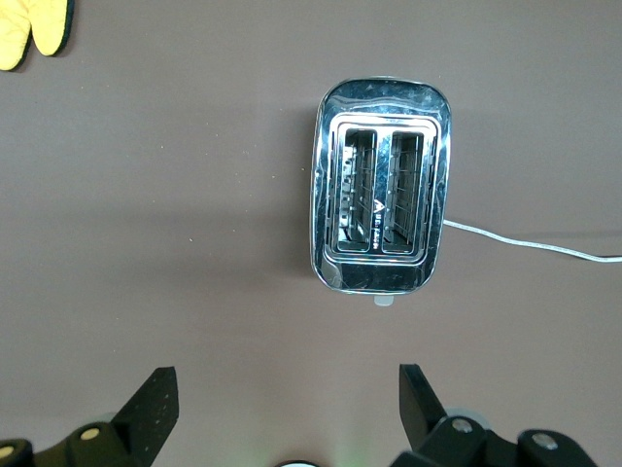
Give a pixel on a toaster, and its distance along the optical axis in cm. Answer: (382, 200), 42.7 cm
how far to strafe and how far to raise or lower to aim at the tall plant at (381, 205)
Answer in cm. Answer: tall plant not visible
